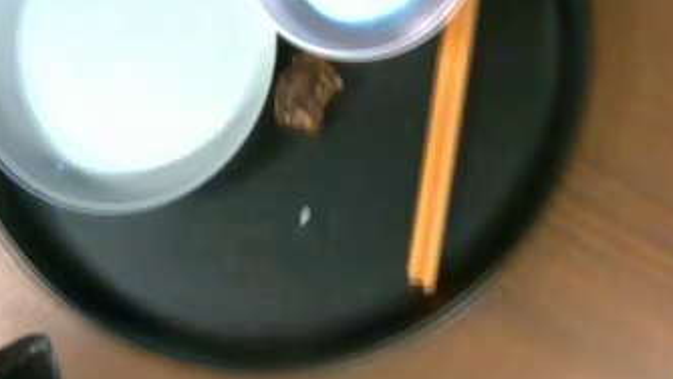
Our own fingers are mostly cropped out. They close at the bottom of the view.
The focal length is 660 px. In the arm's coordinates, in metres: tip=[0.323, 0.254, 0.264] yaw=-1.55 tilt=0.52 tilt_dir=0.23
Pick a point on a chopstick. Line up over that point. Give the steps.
Chopstick: pixel (460, 33)
Going straight down, the gripper lands at: (425, 238)
Error right in the picture ≈ 0.019 m
Error up in the picture ≈ 0.112 m
Picture right, in the arm's axes = (cos(yaw), sin(yaw)) = (cos(-1.55), sin(-1.55)) = (0.021, -1.000)
Picture up, in the arm's axes = (-sin(yaw), cos(yaw)) = (1.000, 0.021)
Move = error right * picture right + error up * picture up = 0.019 * (0.021, -1.000) + 0.112 * (1.000, 0.021) = (0.112, -0.017) m
New position = tip + move = (0.323, 0.254) + (0.112, -0.017) = (0.435, 0.237) m
Distance to move = sqrt(0.112^2 + (-0.017)^2) = 0.113 m
Lined up to begin with (within 0.02 m)? 0.113 >= 0.02, so no
